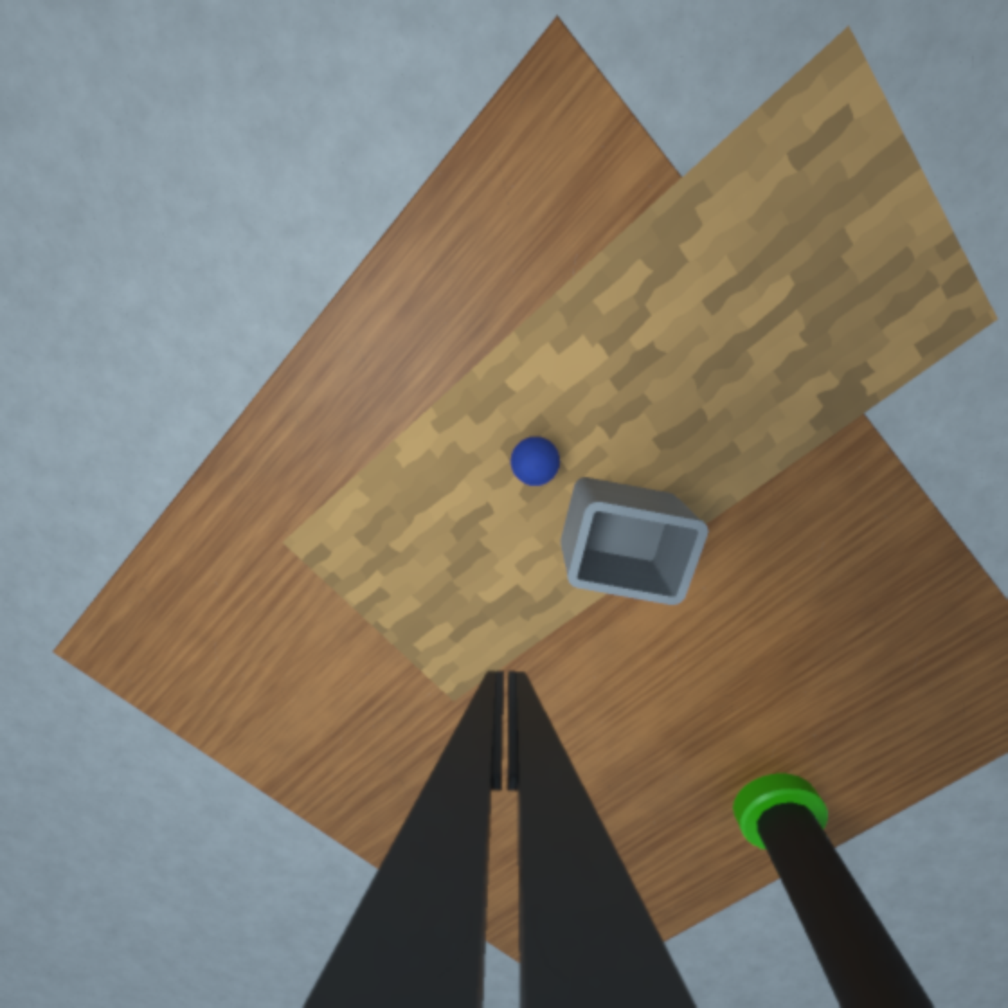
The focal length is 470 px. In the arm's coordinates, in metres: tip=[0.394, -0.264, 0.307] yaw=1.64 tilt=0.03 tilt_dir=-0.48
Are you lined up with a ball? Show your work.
Ball: at (535, 461)
Spot straight below the gripper: (514, 440)
Error right in the picture ≈ 0.016 m
Error up in the picture ≈ -0.008 m
Picture right, in the arm's axes = (cos(yaw), sin(yaw)) = (cos(1.64), sin(1.64)) = (-0.069, 0.998)
Picture up, in the arm's axes = (-sin(yaw), cos(yaw)) = (-0.998, -0.069)
Move = error right × picture right + error up × picture up = 0.016 × (-0.069, 0.998) + (-0.008) × (-0.998, -0.069) = (0.007, 0.017) m
Target = tip + move = (0.394, -0.264) + (0.007, 0.017) = (0.401, -0.247) m
Distance to move = √(0.007² + 0.017²) = 0.018 m
Lined up (within 0.02 m)? 0.018 < 0.02, so yes
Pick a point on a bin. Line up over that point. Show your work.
Bin: at (630, 542)
Spot straight below the gripper: (514, 440)
Error right in the picture ≈ 0.104 m
Error up in the picture ≈ -0.089 m
Picture right, in the arm's axes = (cos(yaw), sin(yaw)) = (cos(1.64), sin(1.64)) = (-0.069, 0.998)
Picture up, in the arm's axes = (-sin(yaw), cos(yaw)) = (-0.998, -0.069)
Move = error right × picture right + error up × picture up = 0.104 × (-0.069, 0.998) + (-0.089) × (-0.998, -0.069) = (0.082, 0.110) m
Target = tip + move = (0.394, -0.264) + (0.082, 0.110) = (0.476, -0.154) m
Distance to move = √(0.082² + 0.110²) = 0.137 m
Lined up before the move (within 0.02 m)? 0.137 ≥ 0.02, so no
